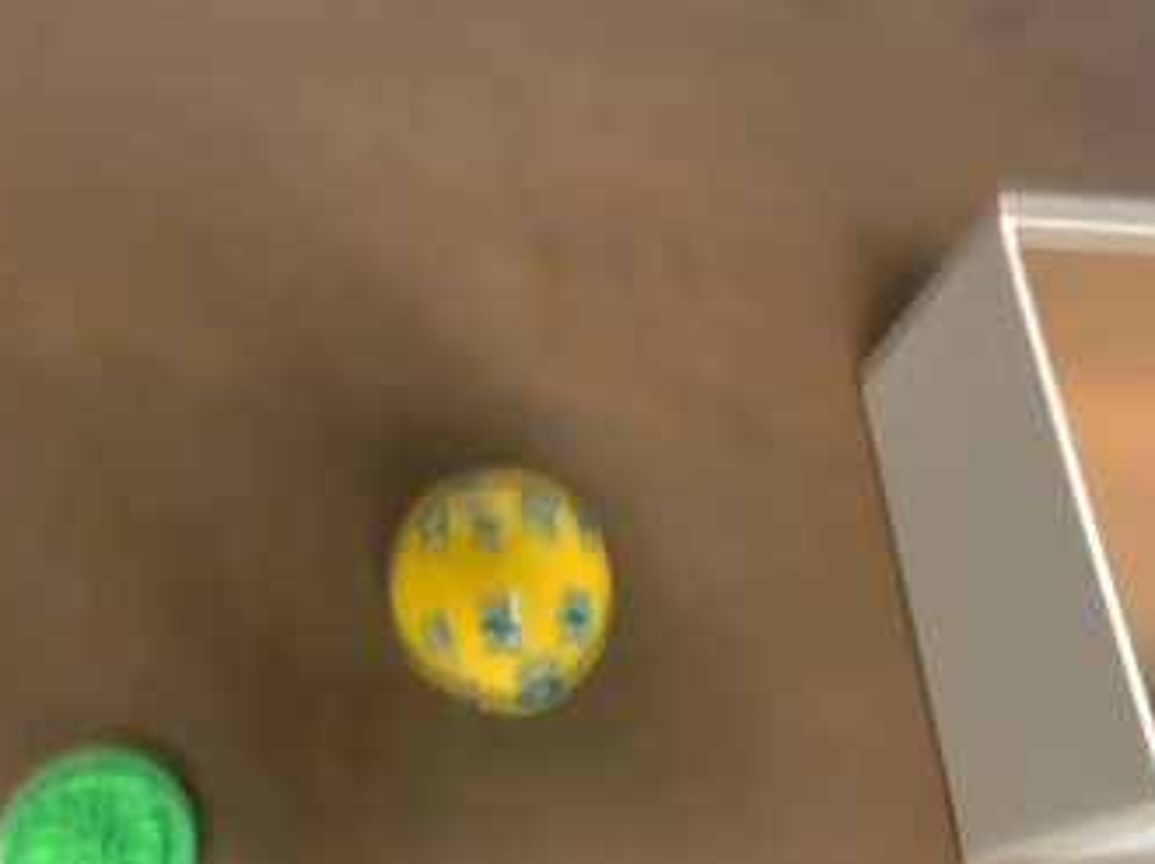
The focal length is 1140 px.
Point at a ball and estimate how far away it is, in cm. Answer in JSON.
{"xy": [502, 578], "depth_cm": 31.0}
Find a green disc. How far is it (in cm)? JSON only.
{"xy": [96, 823], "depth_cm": 30.2}
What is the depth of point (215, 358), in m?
0.391
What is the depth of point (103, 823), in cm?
30.3
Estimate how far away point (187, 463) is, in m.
0.374
